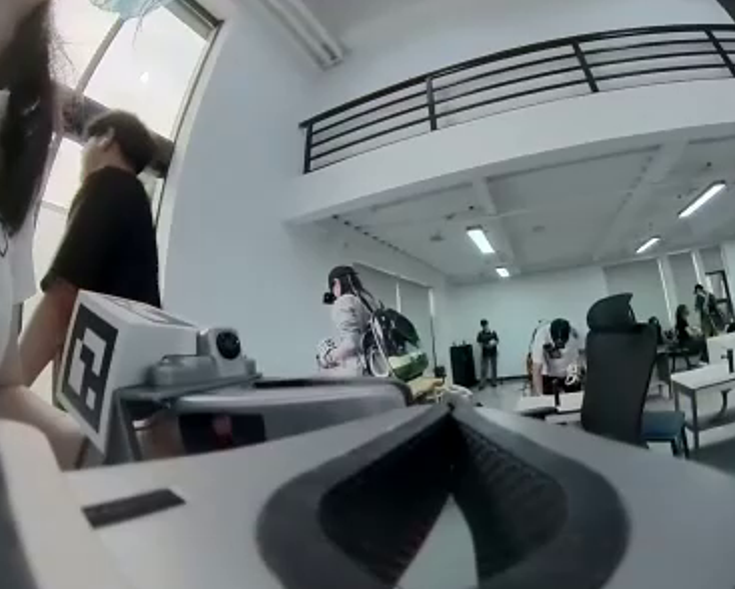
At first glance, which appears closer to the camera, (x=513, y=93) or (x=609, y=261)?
(x=513, y=93)

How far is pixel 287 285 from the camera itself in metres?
2.949

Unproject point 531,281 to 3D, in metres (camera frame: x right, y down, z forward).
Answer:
(2.781, -0.187, 4.648)

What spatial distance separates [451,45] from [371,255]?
277.4cm

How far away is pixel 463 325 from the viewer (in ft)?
17.420

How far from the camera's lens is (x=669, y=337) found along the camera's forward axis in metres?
3.358

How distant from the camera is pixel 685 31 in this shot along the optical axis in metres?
1.123

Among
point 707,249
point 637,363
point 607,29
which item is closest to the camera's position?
point 637,363

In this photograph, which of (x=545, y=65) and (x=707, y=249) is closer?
(x=545, y=65)

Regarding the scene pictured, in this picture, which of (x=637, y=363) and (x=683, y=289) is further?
(x=683, y=289)

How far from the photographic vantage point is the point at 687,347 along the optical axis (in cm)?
308.0

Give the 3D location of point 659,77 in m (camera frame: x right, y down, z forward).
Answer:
(2.365, -1.882, 1.373)

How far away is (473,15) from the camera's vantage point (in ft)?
7.460

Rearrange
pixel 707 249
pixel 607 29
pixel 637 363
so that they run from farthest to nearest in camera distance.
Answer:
pixel 707 249 → pixel 607 29 → pixel 637 363

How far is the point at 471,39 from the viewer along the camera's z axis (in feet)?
7.493

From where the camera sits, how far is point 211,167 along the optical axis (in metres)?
2.328

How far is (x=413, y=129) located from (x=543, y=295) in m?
3.627

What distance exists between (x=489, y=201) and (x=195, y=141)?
9.024ft

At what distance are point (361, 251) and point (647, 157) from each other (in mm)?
3509

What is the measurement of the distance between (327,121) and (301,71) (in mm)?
834

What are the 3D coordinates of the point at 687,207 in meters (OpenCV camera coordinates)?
(3.829, -1.018, 2.234)

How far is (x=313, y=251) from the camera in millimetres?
3277

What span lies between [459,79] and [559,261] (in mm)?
3525
